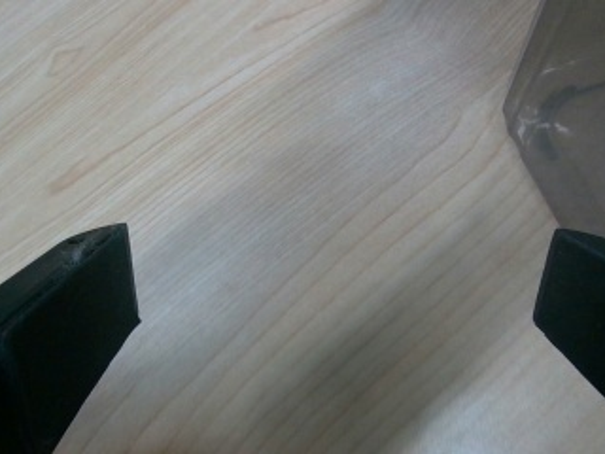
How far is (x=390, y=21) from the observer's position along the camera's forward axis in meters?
0.183

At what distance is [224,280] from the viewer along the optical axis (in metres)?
0.158

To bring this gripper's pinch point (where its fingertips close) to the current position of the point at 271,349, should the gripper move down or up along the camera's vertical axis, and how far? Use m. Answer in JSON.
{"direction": "down", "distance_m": 0.037}

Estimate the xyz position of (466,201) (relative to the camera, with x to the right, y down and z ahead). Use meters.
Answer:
(0.062, -0.010, 0.156)

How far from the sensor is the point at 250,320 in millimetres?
153

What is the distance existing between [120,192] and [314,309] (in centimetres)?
9.8

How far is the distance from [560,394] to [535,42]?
0.137 metres

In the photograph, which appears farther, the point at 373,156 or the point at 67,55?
the point at 67,55

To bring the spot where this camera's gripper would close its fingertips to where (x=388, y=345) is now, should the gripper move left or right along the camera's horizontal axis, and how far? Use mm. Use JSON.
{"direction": "right", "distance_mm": 22}

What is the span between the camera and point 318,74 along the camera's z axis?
0.179 metres

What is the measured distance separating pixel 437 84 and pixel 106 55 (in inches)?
6.13

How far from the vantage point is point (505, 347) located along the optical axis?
14.0 centimetres

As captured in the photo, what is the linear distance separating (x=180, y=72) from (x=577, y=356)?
0.183m

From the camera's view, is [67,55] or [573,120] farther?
[67,55]

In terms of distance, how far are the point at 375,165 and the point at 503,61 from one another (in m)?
0.071

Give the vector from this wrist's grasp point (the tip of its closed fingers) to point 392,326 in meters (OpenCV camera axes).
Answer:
(0.024, 0.028, 0.033)

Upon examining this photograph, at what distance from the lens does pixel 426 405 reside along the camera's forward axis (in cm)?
13.8

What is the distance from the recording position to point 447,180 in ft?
0.522

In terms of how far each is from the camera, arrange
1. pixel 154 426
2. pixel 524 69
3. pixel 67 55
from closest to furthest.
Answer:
pixel 154 426 → pixel 524 69 → pixel 67 55

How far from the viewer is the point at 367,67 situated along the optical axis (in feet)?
0.582

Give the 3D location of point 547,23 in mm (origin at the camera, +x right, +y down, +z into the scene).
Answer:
(103, -86, 173)

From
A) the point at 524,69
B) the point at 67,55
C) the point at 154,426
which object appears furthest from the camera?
the point at 67,55

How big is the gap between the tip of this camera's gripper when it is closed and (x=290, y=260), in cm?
4.6

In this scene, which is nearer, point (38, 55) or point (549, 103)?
point (549, 103)

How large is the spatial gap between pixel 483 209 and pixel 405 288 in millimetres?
42

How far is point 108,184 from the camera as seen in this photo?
0.177 m

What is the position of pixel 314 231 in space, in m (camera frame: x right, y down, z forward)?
(0.005, 0.002, 0.160)
